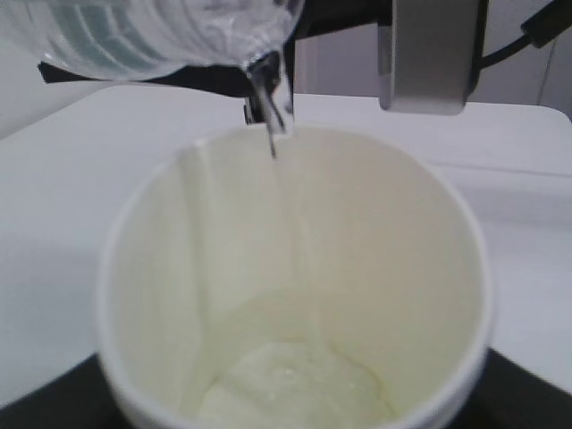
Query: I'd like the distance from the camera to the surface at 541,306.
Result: ~24.2 centimetres
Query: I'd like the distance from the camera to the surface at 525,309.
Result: ~24.0 centimetres
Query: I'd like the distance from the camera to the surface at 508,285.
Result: ~25.7 centimetres
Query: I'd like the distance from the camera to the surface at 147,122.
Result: ~50.8 centimetres
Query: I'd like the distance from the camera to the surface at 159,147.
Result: ~44.5 centimetres
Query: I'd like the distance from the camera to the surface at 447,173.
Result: ~37.5 centimetres
